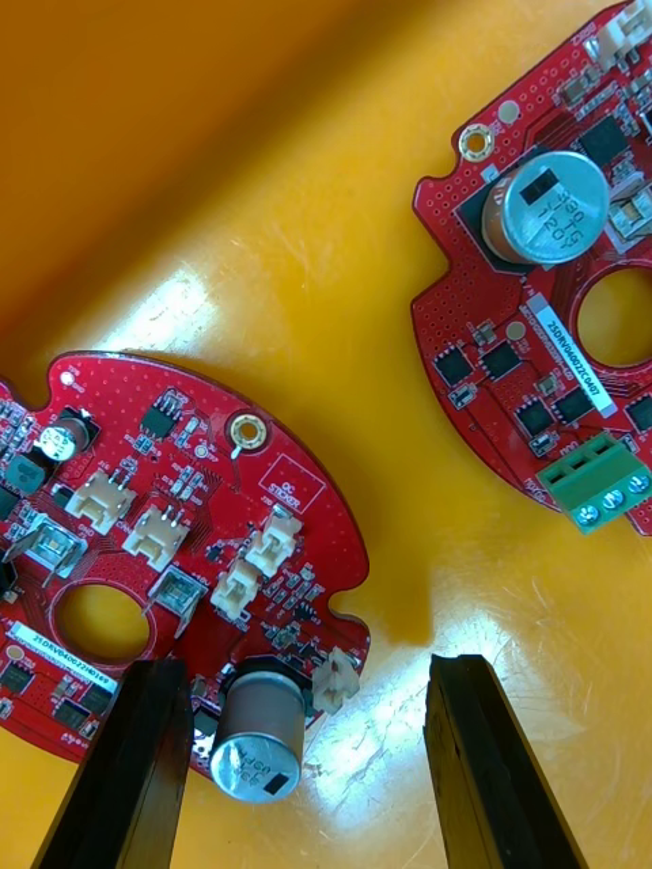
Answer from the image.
How far off is the silver capacitor from whoever took this picture? (in cm) Reply in plain English.
About 8.7 cm from the camera.
Please work out how wide the silver capacitor is. (in cm) Reply in plain English.
Somewhere near 1.5 cm.
